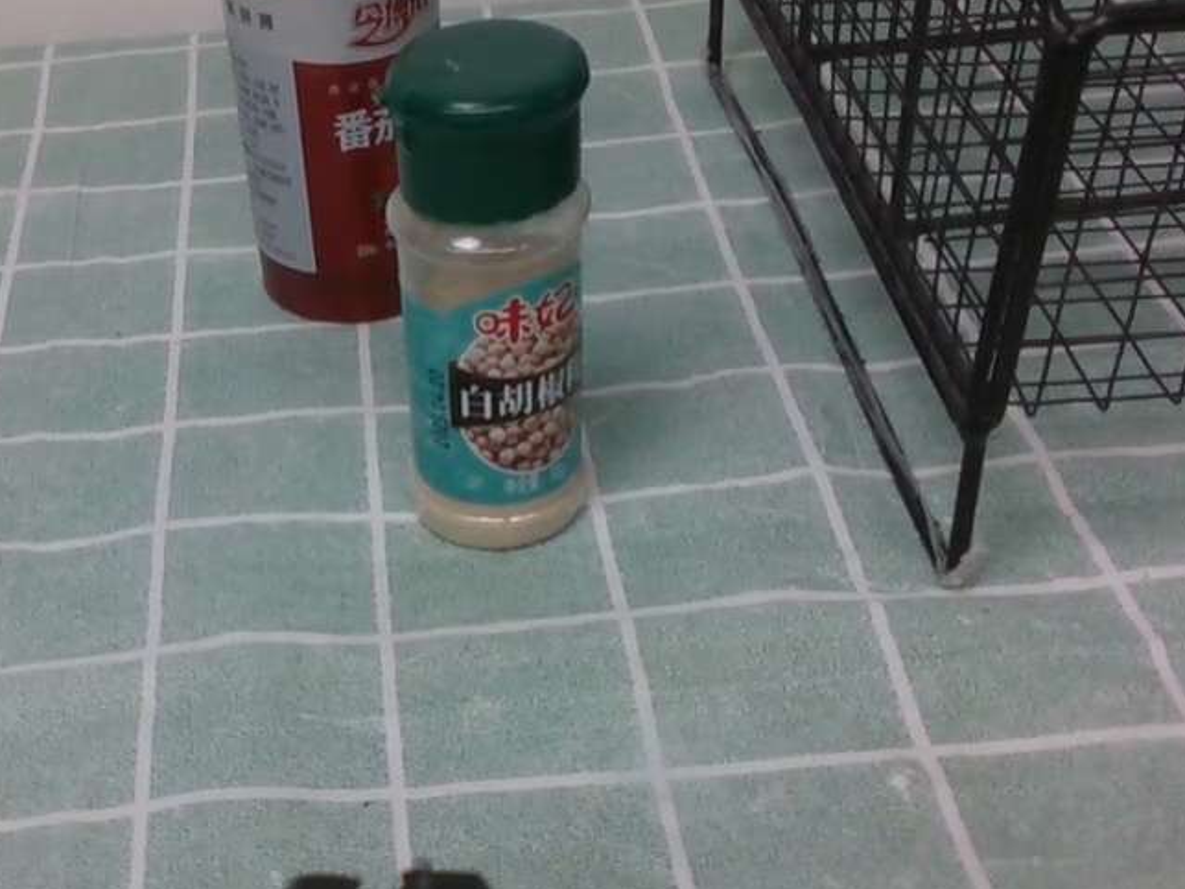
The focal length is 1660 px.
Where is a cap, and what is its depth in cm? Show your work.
Position in the image: (483, 87)
Opposite edges: (393, 121), (577, 121)
Apparent size = 577 - 393 = 184 px
Physical size ~ 3.3 cm
Distance = focal length * physical size / apparent size = 1660 * 3.3 / 184 = 29.8 cm
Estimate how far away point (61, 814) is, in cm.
30.9
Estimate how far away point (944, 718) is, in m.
0.312
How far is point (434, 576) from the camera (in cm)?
35.1
